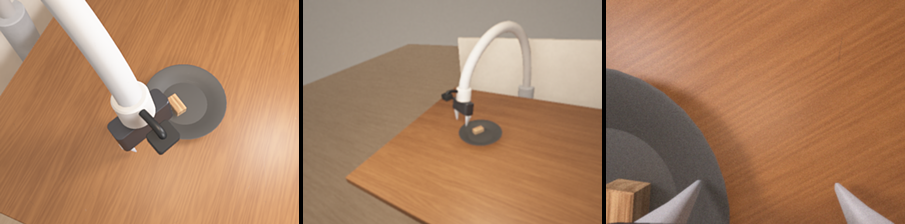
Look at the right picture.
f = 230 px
* **depth at the plate at pixel <635, 145>:** 15.9cm
* **range to the block at pixel <623, 201>:** 14.1cm
* **the spot at pixel <829, 74> camera range:** 14.2cm
* **the spot at pixel <726, 77> depth estimate:** 15.2cm
* **the plate at pixel <635, 145> ↔ the block at pixel <623, 201> distance:** 3.6cm
* **estimated depth of the spot at pixel <841, 55>:** 14.0cm
* **viewer distance to the spot at pixel <733, 138>:** 15.3cm
* **the spot at pixel <722, 52> depth from viewpoint:** 15.2cm
